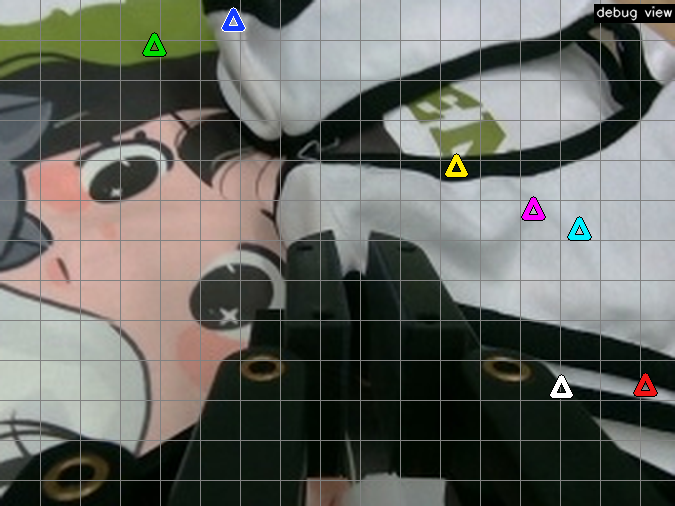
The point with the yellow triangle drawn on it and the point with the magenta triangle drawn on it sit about 25 mm from each other.
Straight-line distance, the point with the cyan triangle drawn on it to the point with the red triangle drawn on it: 42 mm.
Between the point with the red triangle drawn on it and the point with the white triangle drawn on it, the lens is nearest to the point with the white triangle drawn on it.
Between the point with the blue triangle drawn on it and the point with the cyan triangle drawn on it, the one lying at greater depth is the point with the cyan triangle drawn on it.
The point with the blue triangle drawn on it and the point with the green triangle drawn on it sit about 56 mm from each other.
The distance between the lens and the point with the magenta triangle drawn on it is 152 mm.
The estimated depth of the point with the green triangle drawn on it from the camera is 164 mm.
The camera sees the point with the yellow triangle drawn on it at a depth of 162 mm.
